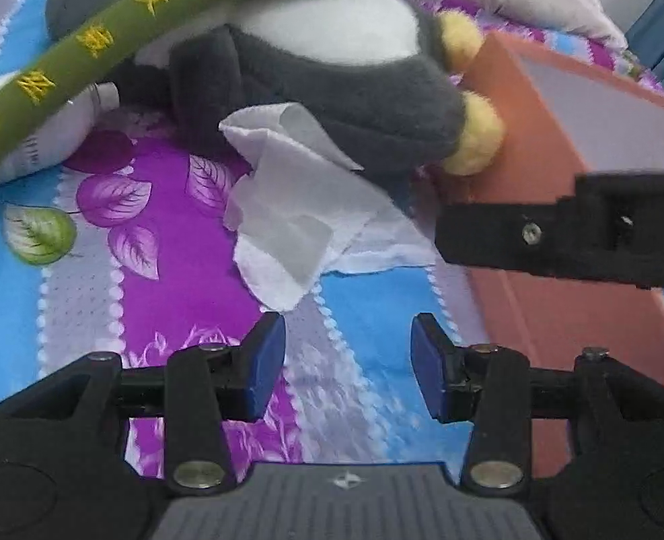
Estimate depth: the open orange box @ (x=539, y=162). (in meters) It's 0.280 m away.
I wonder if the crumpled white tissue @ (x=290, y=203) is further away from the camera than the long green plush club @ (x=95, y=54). Yes
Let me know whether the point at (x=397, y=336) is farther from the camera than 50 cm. No
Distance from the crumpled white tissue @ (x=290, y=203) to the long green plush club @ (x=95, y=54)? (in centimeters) The distance is about 13.7 cm.
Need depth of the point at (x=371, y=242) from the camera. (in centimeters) Approximately 32.4 cm.
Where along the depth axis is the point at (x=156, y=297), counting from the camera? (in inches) I'd say 9.9 in.
